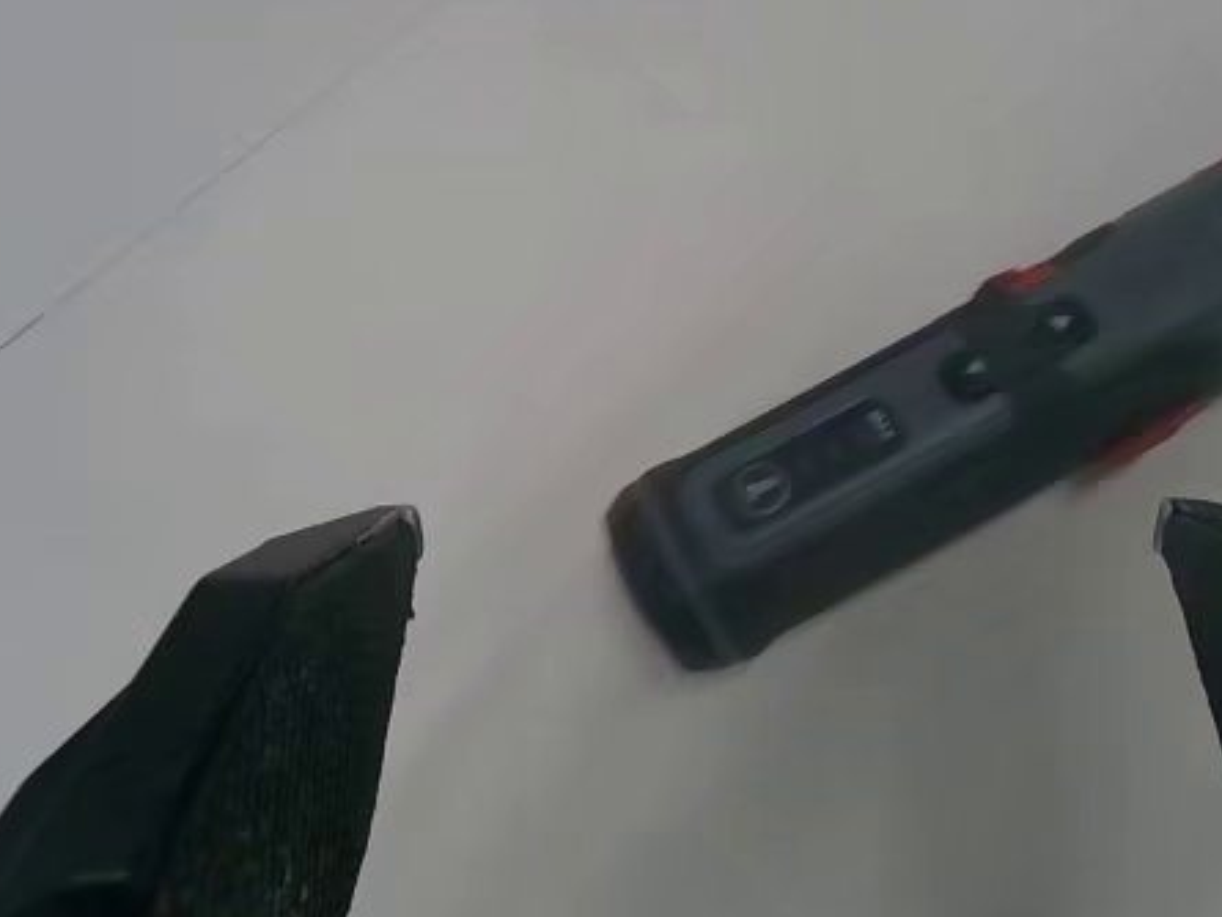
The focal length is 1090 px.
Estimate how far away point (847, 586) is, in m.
0.165
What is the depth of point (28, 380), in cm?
23.4
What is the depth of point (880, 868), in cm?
15.1
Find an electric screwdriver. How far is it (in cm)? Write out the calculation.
Location: (1077, 361)
Endpoints: (1062, 251), (1160, 439)
Apparent size = sqrt((1160 - 1062)^2 + (439 - 251)^2) = 212 px
Actual size: about 3.3 cm
Depth = focal length * actual size / apparent size = 1090 * 3.3 / 212 = 17.0 cm
